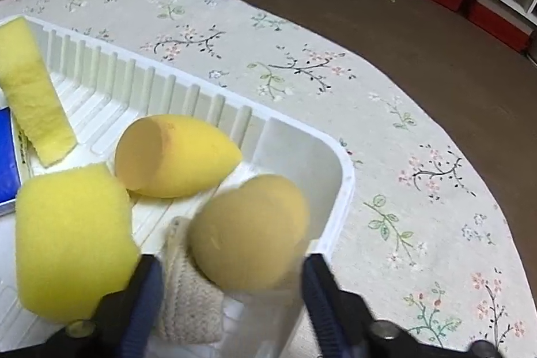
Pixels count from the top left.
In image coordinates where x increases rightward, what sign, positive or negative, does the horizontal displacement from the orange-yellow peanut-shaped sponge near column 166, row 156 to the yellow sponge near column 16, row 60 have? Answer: Negative.
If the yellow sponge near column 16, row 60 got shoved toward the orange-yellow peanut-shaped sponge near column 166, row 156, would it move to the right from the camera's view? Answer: Yes.
